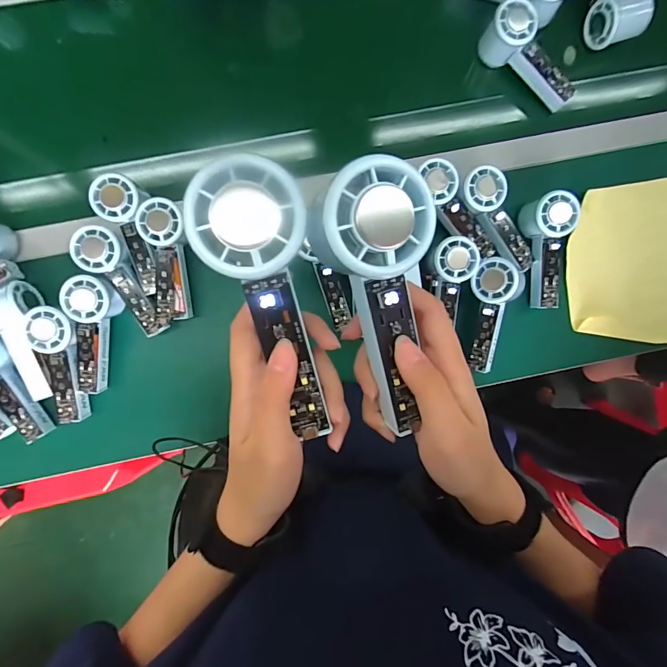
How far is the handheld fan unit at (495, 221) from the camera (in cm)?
52.6
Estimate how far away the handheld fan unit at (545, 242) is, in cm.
53.7
